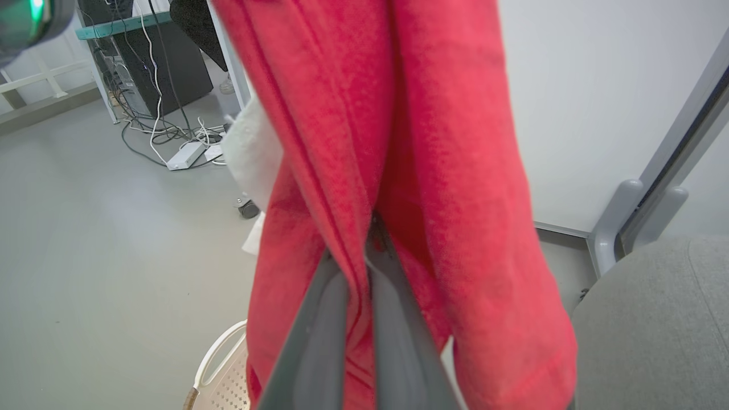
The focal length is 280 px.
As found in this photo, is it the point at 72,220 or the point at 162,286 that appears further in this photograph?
the point at 72,220

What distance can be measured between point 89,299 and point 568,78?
1195 millimetres

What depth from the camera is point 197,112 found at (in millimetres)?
1704

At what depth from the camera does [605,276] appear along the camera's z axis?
41.2cm

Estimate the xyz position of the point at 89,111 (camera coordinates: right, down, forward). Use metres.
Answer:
(-1.894, -0.641, 1.859)

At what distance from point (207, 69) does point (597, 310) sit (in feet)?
8.413

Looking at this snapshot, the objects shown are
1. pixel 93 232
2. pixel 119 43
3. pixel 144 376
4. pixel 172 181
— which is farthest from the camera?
pixel 119 43

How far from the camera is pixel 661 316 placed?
27.5 centimetres

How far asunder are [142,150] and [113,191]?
333 mm

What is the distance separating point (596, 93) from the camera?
485mm

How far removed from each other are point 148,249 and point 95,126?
1.395 m

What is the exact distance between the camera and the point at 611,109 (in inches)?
19.22

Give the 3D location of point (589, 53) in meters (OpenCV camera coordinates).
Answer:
(0.388, -0.256, 0.455)

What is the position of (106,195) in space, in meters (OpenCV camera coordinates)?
(-0.987, -0.034, 1.049)

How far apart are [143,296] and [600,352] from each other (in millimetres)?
928

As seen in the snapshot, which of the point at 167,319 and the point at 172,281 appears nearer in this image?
the point at 167,319

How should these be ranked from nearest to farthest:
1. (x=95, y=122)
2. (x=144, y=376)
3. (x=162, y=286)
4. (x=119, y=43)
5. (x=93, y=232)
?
(x=144, y=376)
(x=162, y=286)
(x=93, y=232)
(x=119, y=43)
(x=95, y=122)

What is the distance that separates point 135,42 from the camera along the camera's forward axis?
1.384 metres

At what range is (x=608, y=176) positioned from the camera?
1.840 feet

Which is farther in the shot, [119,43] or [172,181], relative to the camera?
[119,43]

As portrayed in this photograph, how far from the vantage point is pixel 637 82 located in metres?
0.450

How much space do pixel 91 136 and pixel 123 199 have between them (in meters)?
0.860

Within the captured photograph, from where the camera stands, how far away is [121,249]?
0.822 m
